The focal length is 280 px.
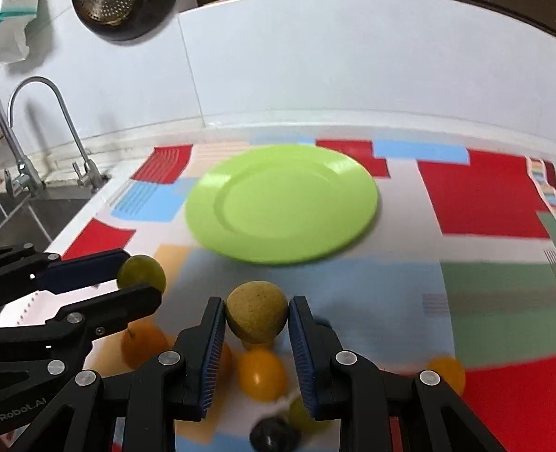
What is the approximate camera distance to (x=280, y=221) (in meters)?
0.30

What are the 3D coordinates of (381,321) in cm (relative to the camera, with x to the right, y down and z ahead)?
(8.3, 7.5, 20.4)

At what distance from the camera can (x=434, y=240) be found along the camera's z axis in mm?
259

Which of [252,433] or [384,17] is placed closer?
[252,433]

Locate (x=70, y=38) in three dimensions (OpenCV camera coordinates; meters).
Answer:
(-0.391, -0.367, 0.345)

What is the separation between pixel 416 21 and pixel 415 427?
421 mm

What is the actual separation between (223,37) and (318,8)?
0.468 ft

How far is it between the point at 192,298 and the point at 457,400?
22.6 cm

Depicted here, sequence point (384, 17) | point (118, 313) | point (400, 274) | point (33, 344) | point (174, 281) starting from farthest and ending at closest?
point (384, 17) > point (174, 281) > point (400, 274) > point (118, 313) > point (33, 344)

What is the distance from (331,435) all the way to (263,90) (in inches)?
16.75

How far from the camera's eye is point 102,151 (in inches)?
20.03

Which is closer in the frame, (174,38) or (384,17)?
(384,17)

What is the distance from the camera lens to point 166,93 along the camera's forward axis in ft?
1.37

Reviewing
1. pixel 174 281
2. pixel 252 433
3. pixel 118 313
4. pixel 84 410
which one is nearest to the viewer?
pixel 84 410

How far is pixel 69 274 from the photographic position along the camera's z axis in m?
0.13

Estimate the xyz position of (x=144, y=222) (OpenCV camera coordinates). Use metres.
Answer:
(-0.170, -0.005, 0.334)

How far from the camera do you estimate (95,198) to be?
409 mm

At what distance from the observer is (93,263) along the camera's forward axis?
136 mm

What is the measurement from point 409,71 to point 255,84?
0.752 ft

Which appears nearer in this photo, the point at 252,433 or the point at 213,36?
the point at 252,433

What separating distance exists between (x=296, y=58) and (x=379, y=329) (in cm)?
35.4

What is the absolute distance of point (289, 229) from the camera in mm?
288

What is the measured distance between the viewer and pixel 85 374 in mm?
59
